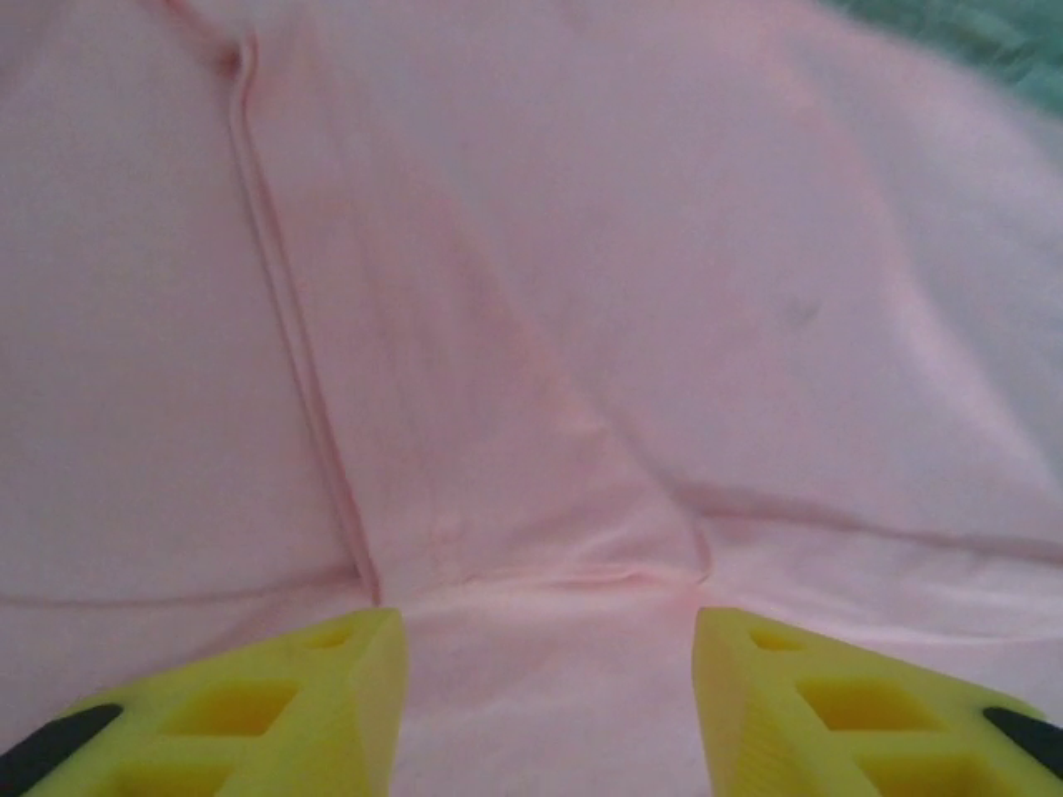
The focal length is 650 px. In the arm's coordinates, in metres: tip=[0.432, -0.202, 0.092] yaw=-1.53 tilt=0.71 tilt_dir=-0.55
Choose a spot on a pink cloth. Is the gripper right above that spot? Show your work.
Pink cloth: at (610, 319)
Where the gripper would land: (422, 579)
Gap right in the picture ≈ 0.051 m
Gap up in the picture ≈ 0.068 m
Picture right, in the arm's axes = (cos(yaw), sin(yaw)) = (cos(-1.53), sin(-1.53)) = (0.041, -0.999)
Picture up, in the arm's axes = (-sin(yaw), cos(yaw)) = (0.999, 0.041)
Move = gap right × picture right + gap up × picture up = 0.051 × (0.041, -0.999) + 0.068 × (0.999, 0.041) = (0.070, -0.048) m
Goal = tip + move = (0.432, -0.202) + (0.070, -0.048) = (0.502, -0.250) m
Length of the move = √(0.070² + (-0.048)²) = 0.085 m
Lined up (within 0.02 m)? 0.085 ≥ 0.02, so no
